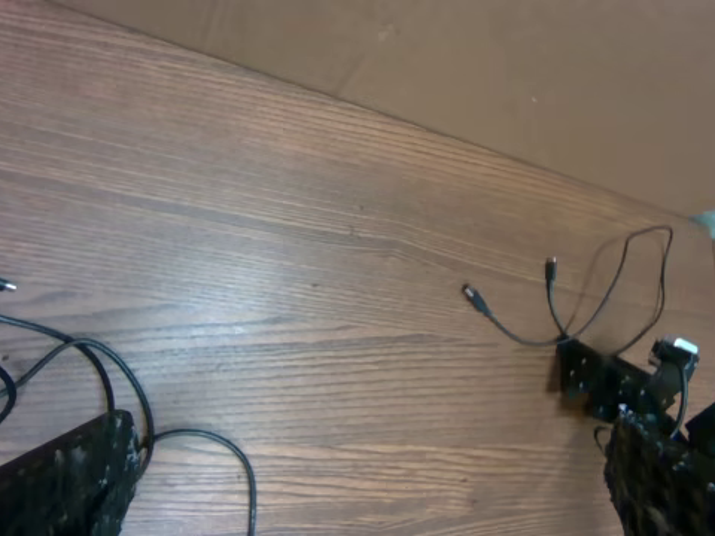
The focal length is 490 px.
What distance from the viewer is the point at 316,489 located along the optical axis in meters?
0.463

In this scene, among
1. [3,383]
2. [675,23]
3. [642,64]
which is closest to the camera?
[3,383]

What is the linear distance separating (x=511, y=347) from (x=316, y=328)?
0.850 feet

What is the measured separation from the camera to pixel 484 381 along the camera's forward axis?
57.0 cm

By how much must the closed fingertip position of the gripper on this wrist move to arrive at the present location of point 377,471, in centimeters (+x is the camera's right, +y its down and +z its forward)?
(1.7, 17.3, 39.7)

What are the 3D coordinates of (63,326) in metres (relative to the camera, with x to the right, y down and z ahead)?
(-0.238, 0.048, 0.402)

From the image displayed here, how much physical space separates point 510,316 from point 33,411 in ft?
1.637

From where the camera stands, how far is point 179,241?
0.452m

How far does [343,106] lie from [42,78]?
28.8 cm

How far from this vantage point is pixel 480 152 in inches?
25.05

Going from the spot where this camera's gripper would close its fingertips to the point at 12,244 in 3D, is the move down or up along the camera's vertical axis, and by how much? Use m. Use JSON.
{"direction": "up", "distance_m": 0.052}

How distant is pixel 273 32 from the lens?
463 mm

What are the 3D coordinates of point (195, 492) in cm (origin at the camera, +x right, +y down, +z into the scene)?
(-13.8, 19.2, 41.9)

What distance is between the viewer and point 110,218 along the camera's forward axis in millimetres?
432

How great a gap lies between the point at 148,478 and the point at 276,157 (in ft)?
1.052

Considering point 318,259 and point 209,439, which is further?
point 318,259

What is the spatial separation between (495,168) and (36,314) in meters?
0.532

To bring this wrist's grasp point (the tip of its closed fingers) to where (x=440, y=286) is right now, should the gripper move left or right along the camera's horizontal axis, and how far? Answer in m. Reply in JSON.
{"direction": "right", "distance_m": 0.094}

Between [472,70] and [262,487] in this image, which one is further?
[472,70]

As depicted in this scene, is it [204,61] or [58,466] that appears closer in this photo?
[58,466]

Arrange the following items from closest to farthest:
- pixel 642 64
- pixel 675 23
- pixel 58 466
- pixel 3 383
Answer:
pixel 58 466 < pixel 3 383 < pixel 675 23 < pixel 642 64

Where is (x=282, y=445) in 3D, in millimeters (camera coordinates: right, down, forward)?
(-70, 167, 457)

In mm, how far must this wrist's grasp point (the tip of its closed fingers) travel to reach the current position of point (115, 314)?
386

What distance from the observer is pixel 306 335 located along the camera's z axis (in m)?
0.487

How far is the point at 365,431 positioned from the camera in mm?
495

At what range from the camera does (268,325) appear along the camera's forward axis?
0.473m

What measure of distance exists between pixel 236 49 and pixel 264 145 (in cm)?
9.6
